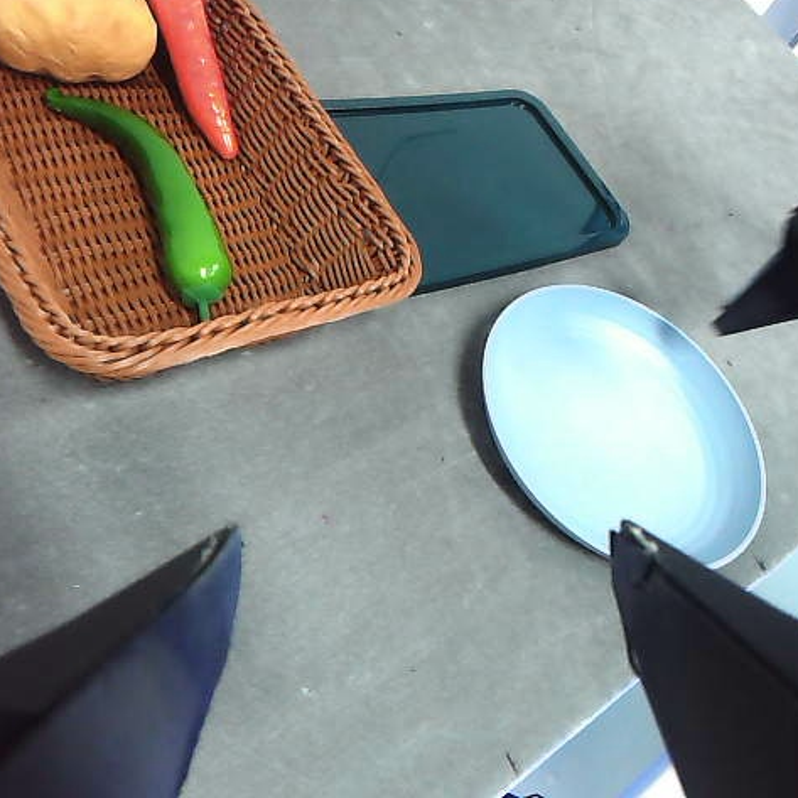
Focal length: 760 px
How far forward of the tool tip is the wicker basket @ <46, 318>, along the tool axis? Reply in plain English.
Projected onto the approach axis, the distance from the fingertips to the wicker basket @ <46, 318> comes to 17.9 cm.

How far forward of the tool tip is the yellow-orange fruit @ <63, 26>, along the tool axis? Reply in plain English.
Projected onto the approach axis, the distance from the fingertips to the yellow-orange fruit @ <63, 26> comes to 32.2 cm.

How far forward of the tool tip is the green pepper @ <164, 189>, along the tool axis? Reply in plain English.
Projected onto the approach axis, the distance from the fingertips to the green pepper @ <164, 189> comes to 28.9 cm.

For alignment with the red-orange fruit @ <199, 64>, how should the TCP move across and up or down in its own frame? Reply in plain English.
The in-plane displacement from the gripper axis to the red-orange fruit @ <199, 64> amounts to 13.1 cm left and 9.4 cm up.

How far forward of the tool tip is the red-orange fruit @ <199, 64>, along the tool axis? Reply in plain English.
Projected onto the approach axis, the distance from the fingertips to the red-orange fruit @ <199, 64> comes to 36.3 cm.

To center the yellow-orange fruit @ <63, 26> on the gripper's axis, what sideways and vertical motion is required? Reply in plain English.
Aligning the claw with the yellow-orange fruit @ <63, 26> in the tool frame takes 18.8 cm left and 11.1 cm up.

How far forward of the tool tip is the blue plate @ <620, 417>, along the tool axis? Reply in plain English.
Projected onto the approach axis, the distance from the fingertips to the blue plate @ <620, 417> comes to 34.3 cm.

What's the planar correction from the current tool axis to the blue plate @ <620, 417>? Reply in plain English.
Aligning the claw with the blue plate @ <620, 417> in the tool frame takes 12.3 cm right and 11.6 cm down.

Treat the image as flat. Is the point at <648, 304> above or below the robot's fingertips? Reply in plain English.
In the image, the point at <648, 304> is above the robot's fingertips.

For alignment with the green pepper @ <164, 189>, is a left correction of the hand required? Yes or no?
Yes

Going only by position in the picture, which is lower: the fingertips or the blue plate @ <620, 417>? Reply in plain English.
The fingertips are lower in the picture.

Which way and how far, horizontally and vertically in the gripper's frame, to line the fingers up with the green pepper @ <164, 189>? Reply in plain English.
The alignment correction needed for the green pepper @ <164, 189> in the tool frame is 13.5 cm left and 3.2 cm up.

